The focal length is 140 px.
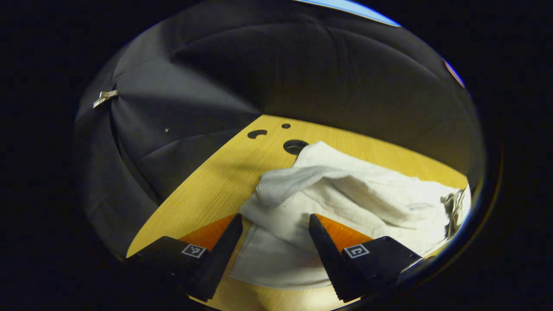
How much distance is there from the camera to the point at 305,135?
1.021ft

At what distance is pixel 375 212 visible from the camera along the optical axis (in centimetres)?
13.8

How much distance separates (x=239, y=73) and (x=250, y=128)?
0.173 m

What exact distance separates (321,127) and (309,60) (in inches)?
7.75

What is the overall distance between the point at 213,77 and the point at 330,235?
0.457 m

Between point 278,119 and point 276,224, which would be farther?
point 278,119

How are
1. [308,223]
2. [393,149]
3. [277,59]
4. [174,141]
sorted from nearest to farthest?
[308,223] → [277,59] → [393,149] → [174,141]

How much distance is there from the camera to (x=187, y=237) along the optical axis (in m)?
0.075

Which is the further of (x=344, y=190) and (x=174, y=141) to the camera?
(x=174, y=141)

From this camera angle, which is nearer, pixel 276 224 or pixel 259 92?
pixel 276 224

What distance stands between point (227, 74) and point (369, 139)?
1.420ft

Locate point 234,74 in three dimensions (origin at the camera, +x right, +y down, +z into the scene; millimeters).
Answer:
(-108, -248, 289)

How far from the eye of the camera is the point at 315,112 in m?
0.331

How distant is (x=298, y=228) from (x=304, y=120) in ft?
1.026

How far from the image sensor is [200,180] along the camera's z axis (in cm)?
20.9

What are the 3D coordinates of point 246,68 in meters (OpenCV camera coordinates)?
(-0.074, -0.249, 0.269)

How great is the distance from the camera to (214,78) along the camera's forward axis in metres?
0.309

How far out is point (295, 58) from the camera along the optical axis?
22.1 centimetres

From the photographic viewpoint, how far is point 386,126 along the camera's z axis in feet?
0.886

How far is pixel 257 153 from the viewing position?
261 millimetres

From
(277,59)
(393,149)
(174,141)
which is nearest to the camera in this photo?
(277,59)

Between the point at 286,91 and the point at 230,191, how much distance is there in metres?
0.282

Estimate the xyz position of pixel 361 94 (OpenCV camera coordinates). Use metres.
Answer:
(0.193, -0.160, 0.237)
